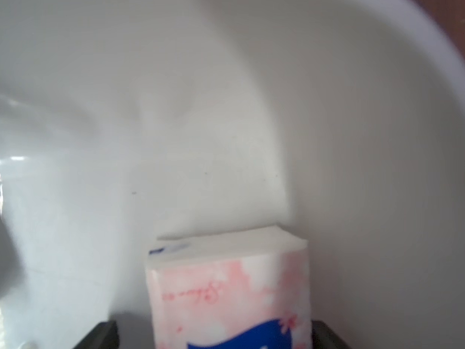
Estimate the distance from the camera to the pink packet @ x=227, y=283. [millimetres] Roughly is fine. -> 75 mm.
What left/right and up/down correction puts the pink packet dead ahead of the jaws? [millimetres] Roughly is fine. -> 4 mm to the right, 32 mm up.
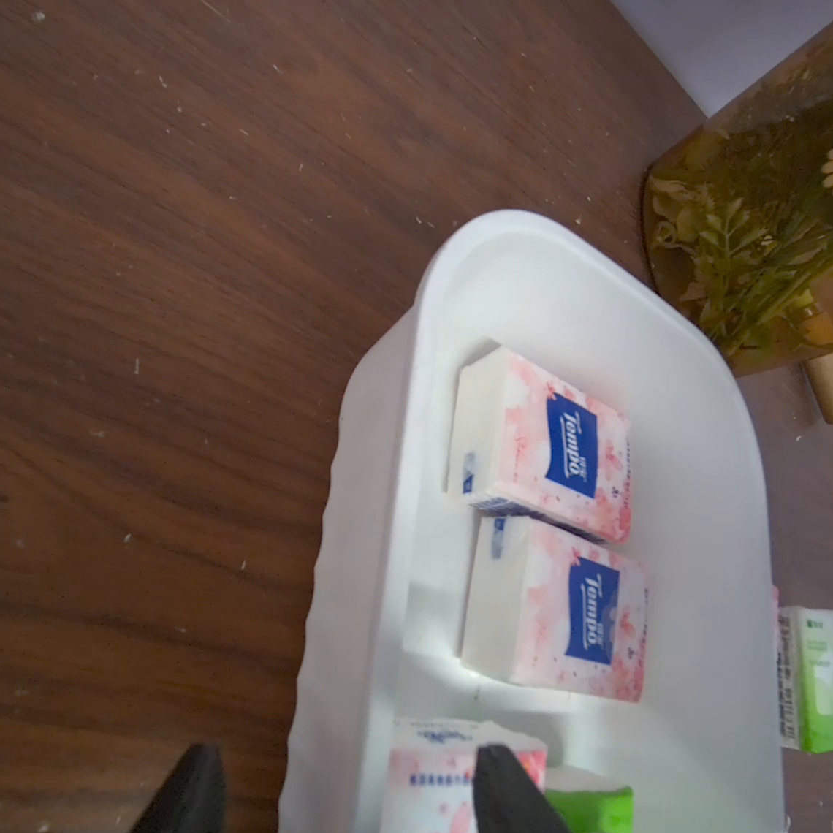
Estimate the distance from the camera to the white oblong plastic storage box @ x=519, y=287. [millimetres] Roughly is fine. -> 163 mm.
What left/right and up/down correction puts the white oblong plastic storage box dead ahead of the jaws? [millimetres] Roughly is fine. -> 52 mm to the right, 67 mm up.
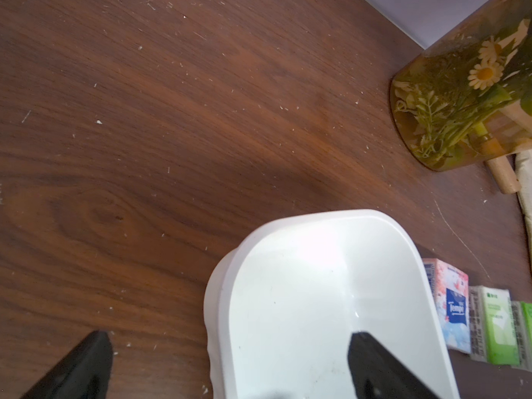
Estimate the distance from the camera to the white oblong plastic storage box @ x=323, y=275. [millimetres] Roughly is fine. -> 227 mm.
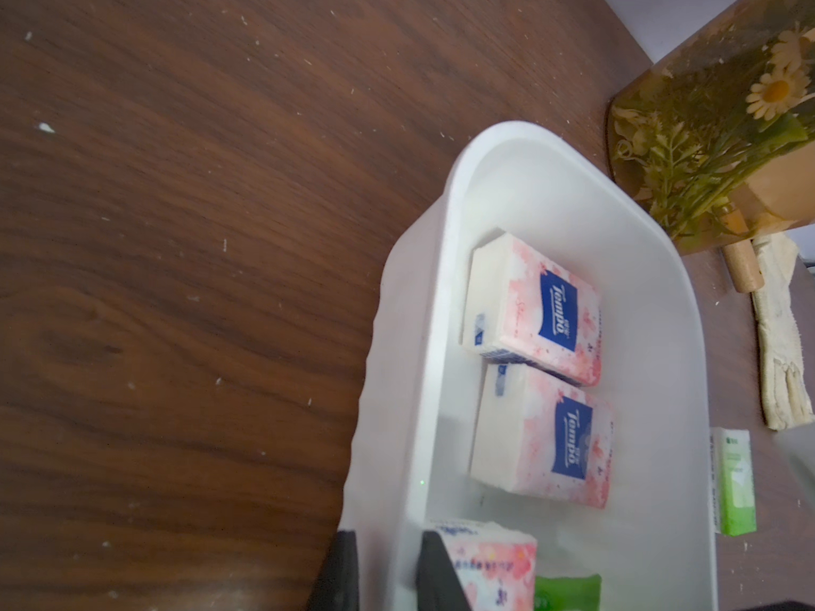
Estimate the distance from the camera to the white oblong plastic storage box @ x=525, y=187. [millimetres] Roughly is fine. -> 153 mm.
